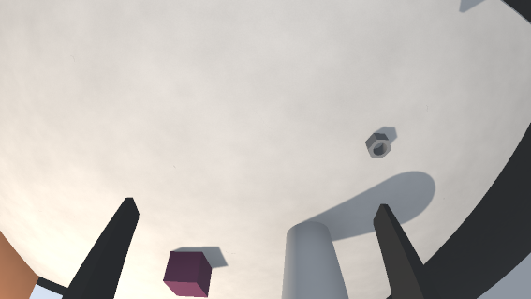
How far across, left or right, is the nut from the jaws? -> 10.5 cm right
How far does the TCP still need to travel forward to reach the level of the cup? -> roughly 3.2 cm
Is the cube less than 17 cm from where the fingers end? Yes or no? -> no
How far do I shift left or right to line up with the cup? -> 4.9 cm right
